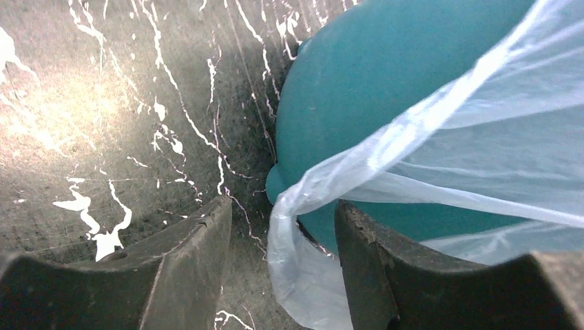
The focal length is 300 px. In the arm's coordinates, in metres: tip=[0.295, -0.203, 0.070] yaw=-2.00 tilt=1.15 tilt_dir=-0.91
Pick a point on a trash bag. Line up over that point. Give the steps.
Trash bag: pixel (479, 151)
Going straight down, the gripper lands at: (281, 203)
Gap right in the picture ≈ 0.025 m
Gap up in the picture ≈ 0.022 m
Picture right, in the arm's axes = (cos(yaw), sin(yaw)) = (cos(-2.00), sin(-2.00)) = (-0.416, -0.909)
Picture up, in the arm's axes = (-sin(yaw), cos(yaw)) = (0.909, -0.416)
Move = gap right · picture right + gap up · picture up = 0.025 · (-0.416, -0.909) + 0.022 · (0.909, -0.416) = (0.010, -0.032) m
Target = tip + move = (0.295, -0.203) + (0.010, -0.032) = (0.305, -0.235) m
Length of the move = √(0.010² + (-0.032)²) = 0.034 m
Lined up before moving (within 0.02 m)? 0.034 ≥ 0.02, so no
